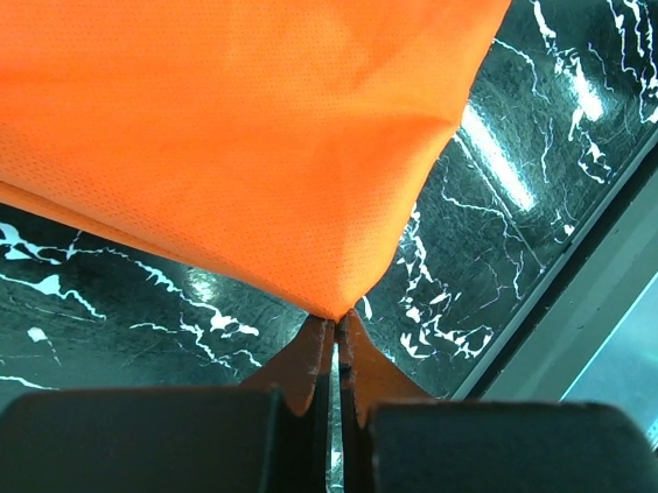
Query: Looking at this photo, what's the depth of the cloth at pixel 238,128, in m?
Result: 0.157 m
Query: Which one is farther, camera-wise: the spot at 110,225 or the spot at 336,47?
Result: the spot at 336,47
Query: What is the distance between the camera and the spot at 216,2, in m?
Result: 0.151 m
Query: The spot at 25,260 is it farther from camera than the spot at 456,375? Reply YES or NO.
Result: NO
